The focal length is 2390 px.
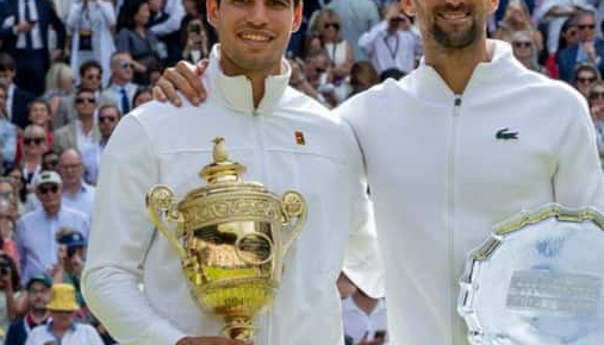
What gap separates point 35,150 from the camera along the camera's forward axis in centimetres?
1867

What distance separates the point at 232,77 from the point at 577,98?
1.19 m

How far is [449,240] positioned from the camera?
7951 mm

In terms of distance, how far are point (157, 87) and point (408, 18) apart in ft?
43.8

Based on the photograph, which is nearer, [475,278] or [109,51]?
[475,278]

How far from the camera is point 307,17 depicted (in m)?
22.5

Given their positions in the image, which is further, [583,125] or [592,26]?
[592,26]

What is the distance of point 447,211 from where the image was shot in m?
7.97

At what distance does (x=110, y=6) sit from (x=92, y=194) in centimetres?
400

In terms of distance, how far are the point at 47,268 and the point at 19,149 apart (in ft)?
7.82

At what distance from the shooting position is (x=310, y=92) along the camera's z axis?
64.2ft

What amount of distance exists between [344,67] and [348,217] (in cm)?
1292

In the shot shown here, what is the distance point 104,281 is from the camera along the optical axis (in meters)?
7.63

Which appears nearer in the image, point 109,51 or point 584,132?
point 584,132

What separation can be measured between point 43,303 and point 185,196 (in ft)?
28.3

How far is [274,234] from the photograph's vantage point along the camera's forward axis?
7.46 meters

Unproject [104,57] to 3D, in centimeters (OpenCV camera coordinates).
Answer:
(-177, -103, 2137)

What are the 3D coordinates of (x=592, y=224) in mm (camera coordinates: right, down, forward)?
(952, 170, 7805)

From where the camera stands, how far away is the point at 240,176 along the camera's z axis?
7537 millimetres

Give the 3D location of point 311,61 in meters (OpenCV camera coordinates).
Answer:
(0.08, -0.96, 20.53)

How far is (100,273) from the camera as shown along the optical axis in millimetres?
7649
